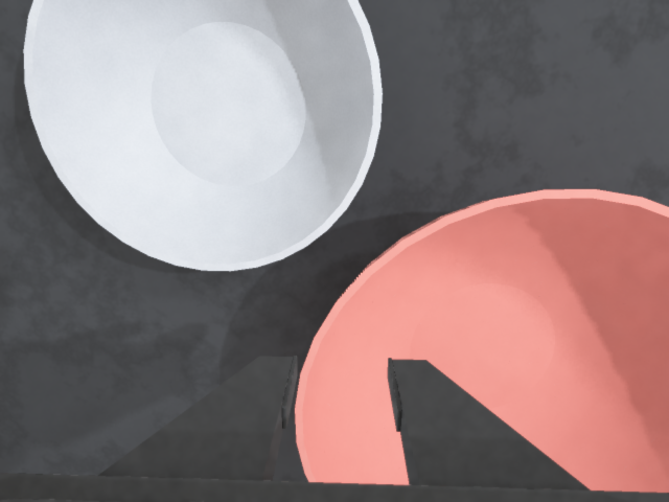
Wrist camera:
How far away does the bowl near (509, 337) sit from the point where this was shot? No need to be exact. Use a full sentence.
The distance between the lens and the bowl near (509, 337) is 21 centimetres.
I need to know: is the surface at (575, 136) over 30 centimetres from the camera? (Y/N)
N.
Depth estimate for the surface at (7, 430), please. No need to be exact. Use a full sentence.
The z-distance from the camera to the surface at (7, 430) is 23 centimetres.
